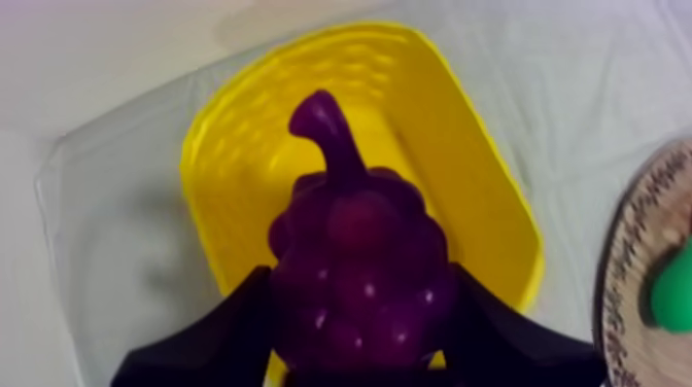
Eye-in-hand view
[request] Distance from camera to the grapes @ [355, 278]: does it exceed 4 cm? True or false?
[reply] true
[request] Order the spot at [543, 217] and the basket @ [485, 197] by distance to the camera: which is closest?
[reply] basket @ [485, 197]
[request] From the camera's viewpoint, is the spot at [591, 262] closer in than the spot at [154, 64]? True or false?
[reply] true
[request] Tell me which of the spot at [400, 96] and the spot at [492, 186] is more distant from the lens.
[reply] spot at [400, 96]
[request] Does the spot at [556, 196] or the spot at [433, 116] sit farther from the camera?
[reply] spot at [556, 196]
